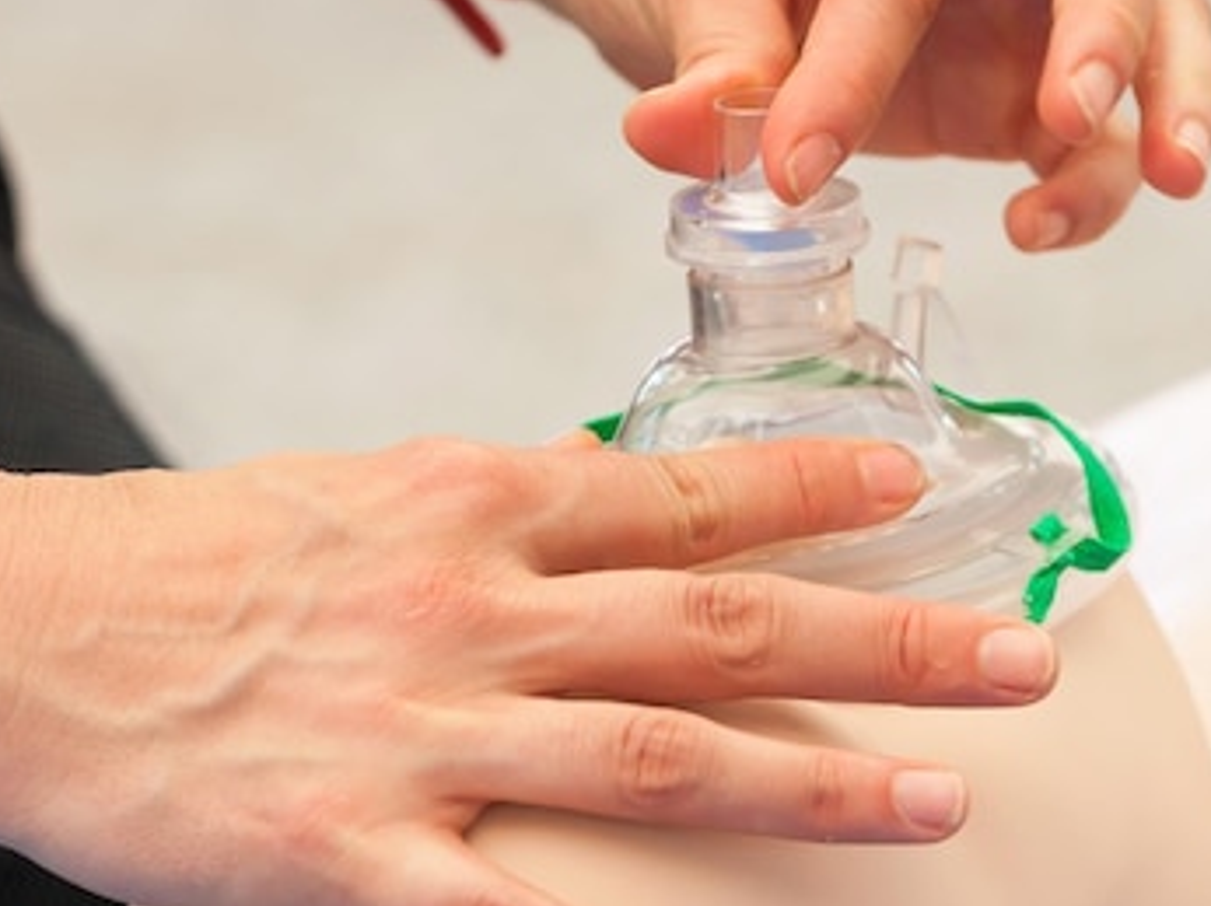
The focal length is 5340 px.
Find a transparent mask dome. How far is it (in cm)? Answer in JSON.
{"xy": [859, 390], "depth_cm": 82.3}
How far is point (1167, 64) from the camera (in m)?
0.87
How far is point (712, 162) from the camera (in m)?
0.85
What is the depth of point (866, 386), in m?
0.82
